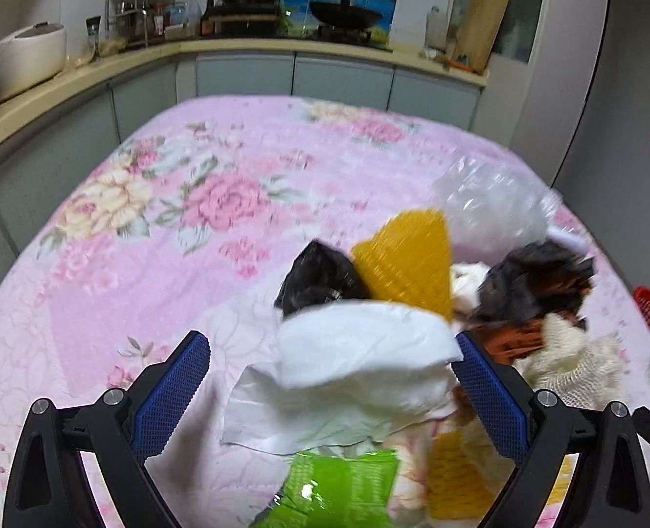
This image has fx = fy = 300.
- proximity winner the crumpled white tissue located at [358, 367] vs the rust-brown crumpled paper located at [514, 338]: The crumpled white tissue
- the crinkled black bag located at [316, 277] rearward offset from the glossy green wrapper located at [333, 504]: 6.3cm
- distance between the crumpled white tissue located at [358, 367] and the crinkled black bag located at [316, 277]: 6.5cm
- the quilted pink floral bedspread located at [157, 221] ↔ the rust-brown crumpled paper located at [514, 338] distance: 26.1cm
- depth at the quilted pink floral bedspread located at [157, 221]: 21.9cm
